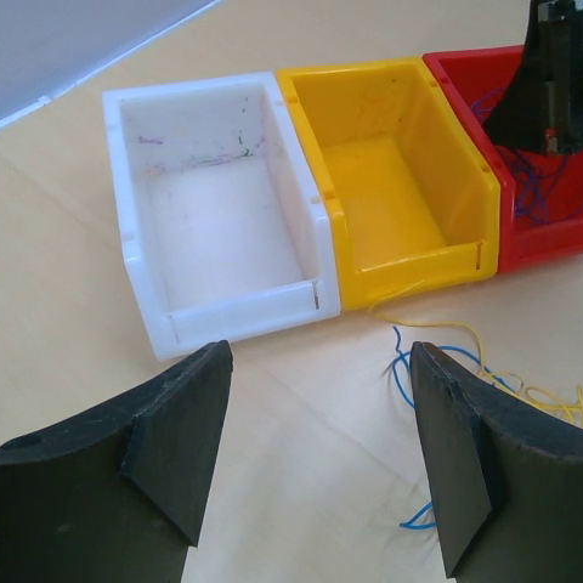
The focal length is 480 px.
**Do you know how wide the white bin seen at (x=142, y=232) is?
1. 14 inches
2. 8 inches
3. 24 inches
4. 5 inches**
4

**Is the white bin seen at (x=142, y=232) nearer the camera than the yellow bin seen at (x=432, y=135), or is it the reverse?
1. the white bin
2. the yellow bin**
1

